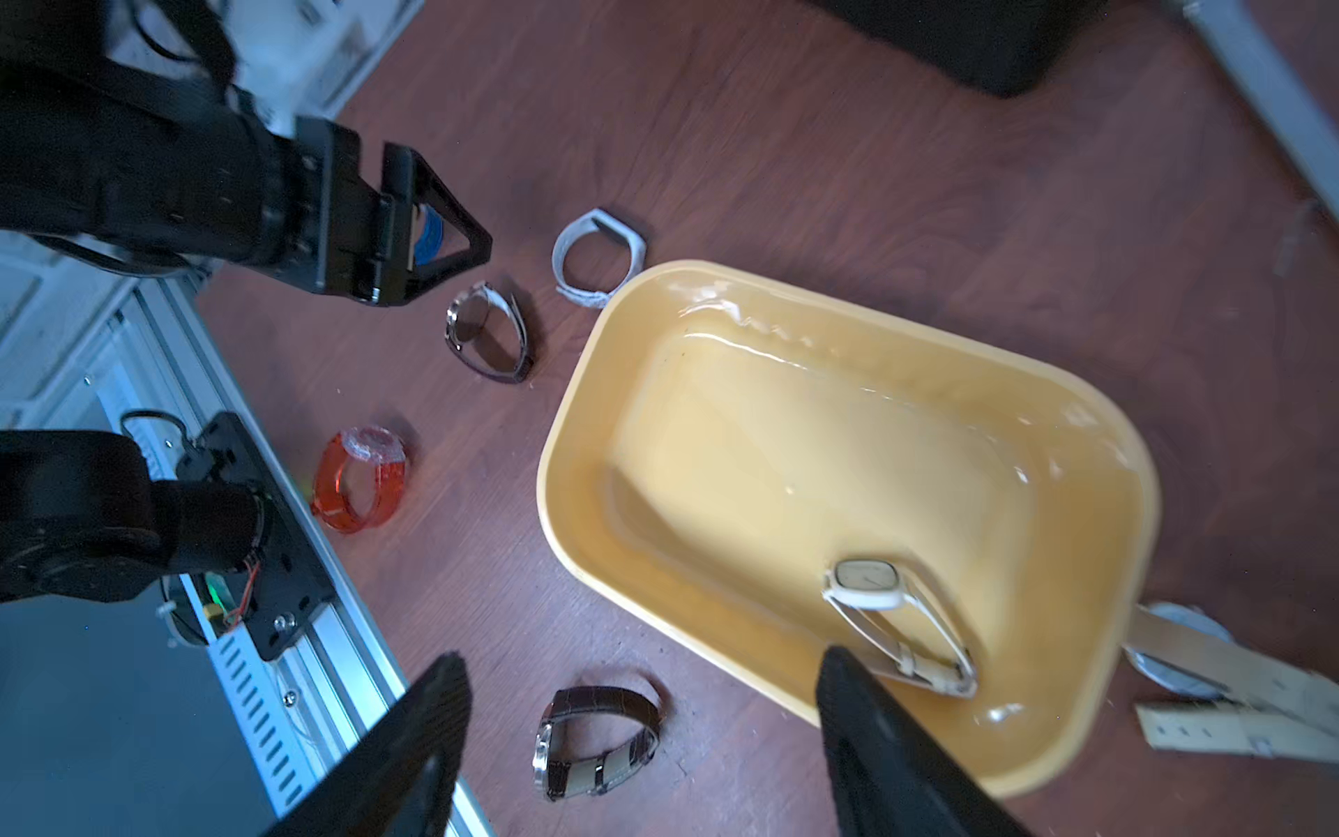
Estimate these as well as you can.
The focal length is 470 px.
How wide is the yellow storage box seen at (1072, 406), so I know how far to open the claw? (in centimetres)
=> 16.9 centimetres.
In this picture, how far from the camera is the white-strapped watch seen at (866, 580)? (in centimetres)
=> 24.3 centimetres.
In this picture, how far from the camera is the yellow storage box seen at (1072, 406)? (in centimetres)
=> 19.5 centimetres.
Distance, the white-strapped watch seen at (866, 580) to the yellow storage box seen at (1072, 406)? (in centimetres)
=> 11.6 centimetres.
